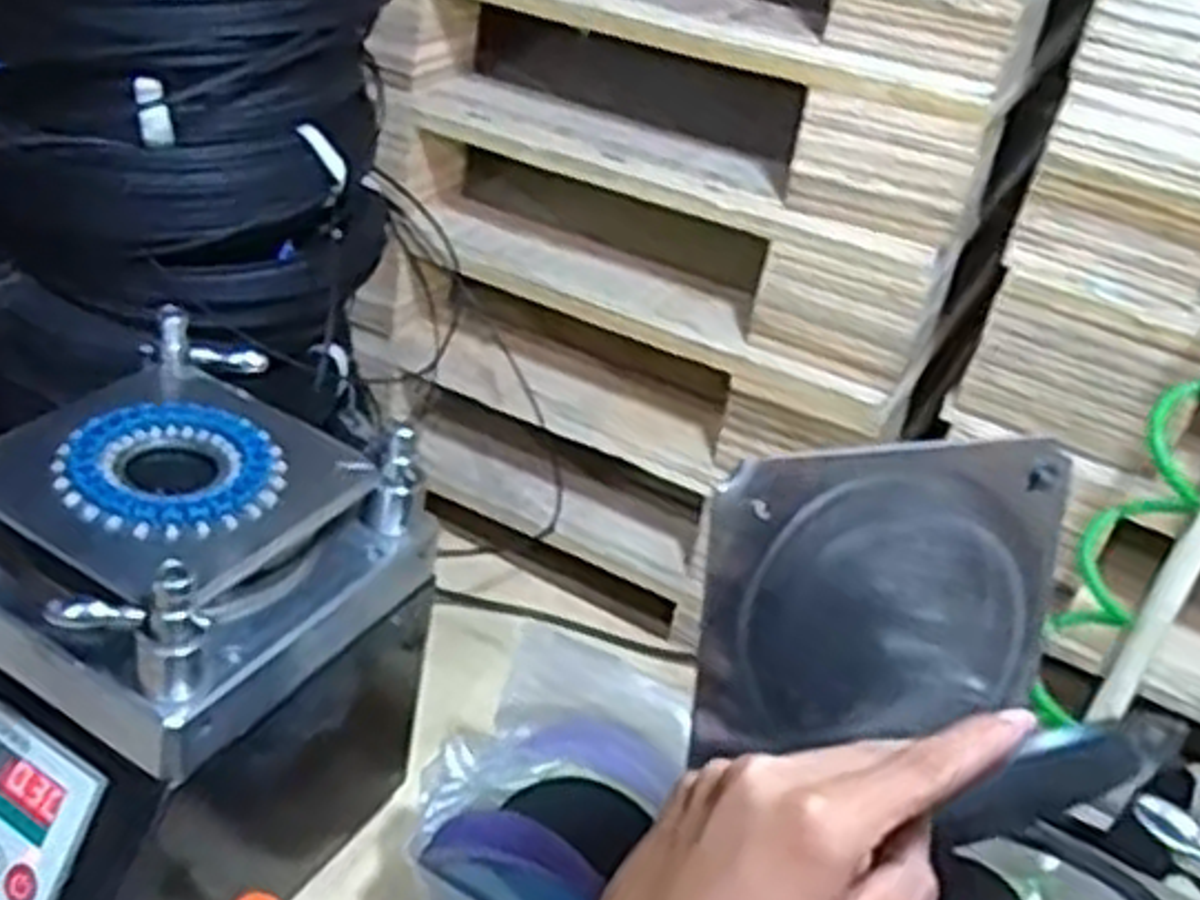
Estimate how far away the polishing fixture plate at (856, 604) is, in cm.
55.6
